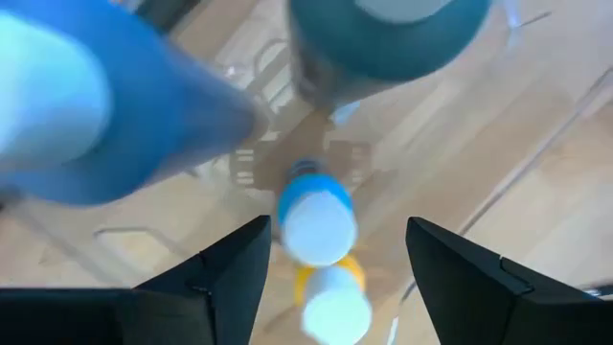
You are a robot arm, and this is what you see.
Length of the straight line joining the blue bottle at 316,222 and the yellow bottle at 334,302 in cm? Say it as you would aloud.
three centimetres
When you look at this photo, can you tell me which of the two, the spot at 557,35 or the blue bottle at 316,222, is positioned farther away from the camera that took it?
the spot at 557,35
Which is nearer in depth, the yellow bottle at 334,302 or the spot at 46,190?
the spot at 46,190
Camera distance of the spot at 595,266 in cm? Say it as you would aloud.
twenty-four centimetres
